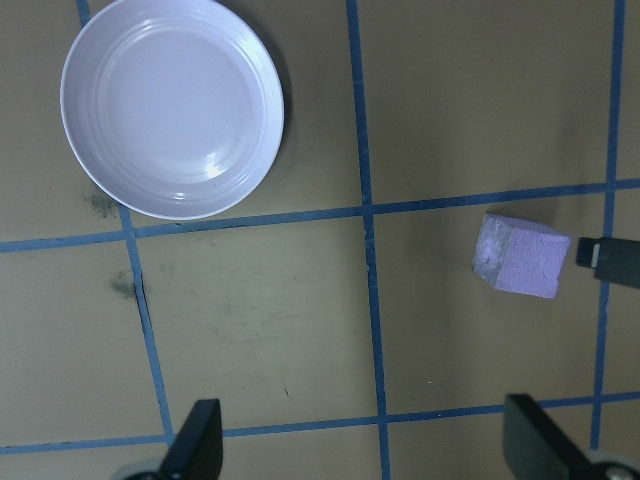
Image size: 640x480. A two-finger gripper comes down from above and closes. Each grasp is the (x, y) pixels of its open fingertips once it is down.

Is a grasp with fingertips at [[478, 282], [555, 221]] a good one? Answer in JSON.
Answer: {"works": true}

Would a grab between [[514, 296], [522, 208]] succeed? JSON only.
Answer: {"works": true}

